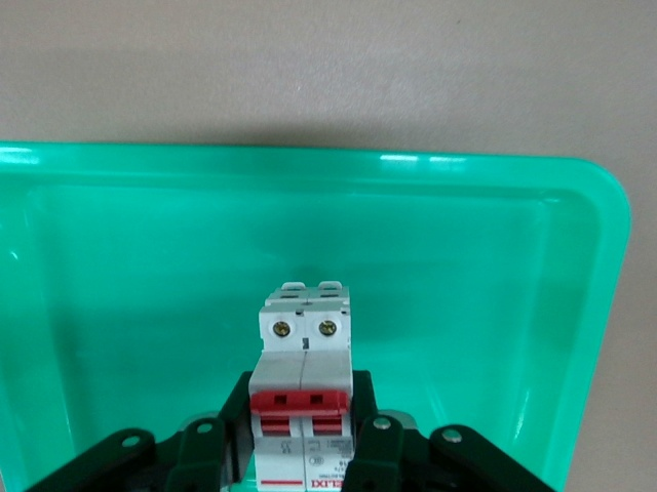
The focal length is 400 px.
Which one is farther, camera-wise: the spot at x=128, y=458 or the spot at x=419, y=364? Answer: spot at x=419, y=364
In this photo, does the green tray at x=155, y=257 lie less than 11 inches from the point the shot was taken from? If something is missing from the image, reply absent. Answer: yes
